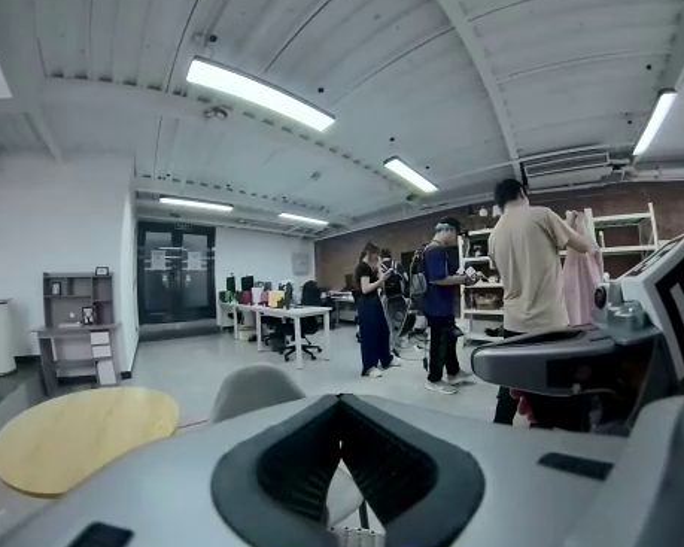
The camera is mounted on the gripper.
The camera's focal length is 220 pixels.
The distance of the surface at (260, 143) from the surface at (347, 207) is about 275 centimeters.
The camera sees the surface at (233, 325) at a depth of 477 centimeters.
The camera depth at the surface at (494, 215) is 302 centimeters.
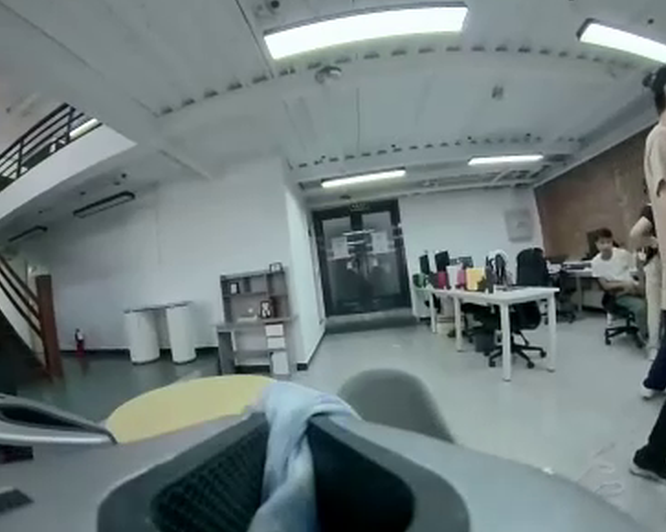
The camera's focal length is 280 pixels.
The distance of the surface at (199, 281) from the surface at (59, 325) is about 325 centimeters.
The camera sees the surface at (536, 296) at a depth of 215 centimeters.
The camera depth at the surface at (199, 281) is 336 centimeters.
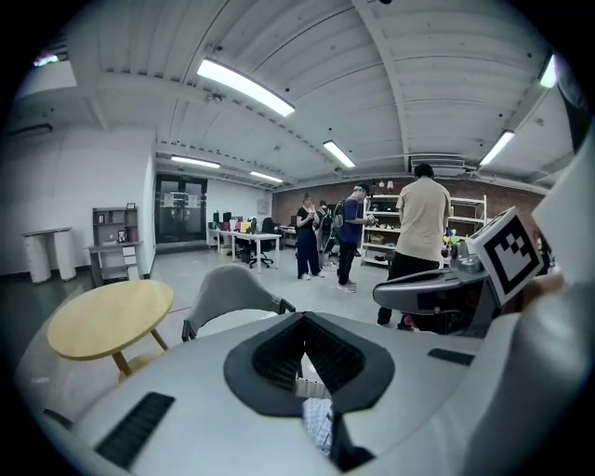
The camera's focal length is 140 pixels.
The distance of the surface at (291, 198) from the surface at (184, 244) is about 420 centimeters.
The camera sees the surface at (380, 266) at a depth of 347 centimeters.
The camera depth at the surface at (184, 244) is 389 centimeters.
